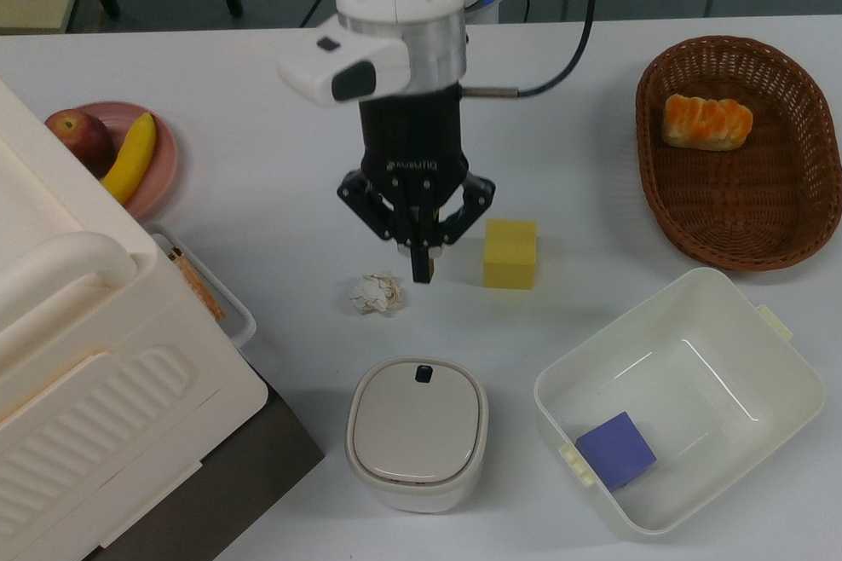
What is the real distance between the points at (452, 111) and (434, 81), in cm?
3.7
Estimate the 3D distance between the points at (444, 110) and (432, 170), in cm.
5.6
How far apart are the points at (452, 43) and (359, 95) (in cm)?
7.3
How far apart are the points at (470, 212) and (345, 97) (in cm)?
14.6
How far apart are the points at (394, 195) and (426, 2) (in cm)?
15.8
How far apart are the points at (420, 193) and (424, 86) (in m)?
0.097
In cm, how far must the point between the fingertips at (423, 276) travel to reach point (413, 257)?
2.9
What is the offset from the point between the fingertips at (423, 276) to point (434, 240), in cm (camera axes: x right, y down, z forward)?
1.2, -2.8, -3.4
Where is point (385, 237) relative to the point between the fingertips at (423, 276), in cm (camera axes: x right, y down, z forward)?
-2.8, -3.1, -3.5
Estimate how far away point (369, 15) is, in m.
0.491
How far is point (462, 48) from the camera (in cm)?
52.9
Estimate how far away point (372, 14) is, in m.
0.490
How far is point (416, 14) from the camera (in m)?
0.489
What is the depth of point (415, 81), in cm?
51.4
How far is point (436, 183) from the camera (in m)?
0.593
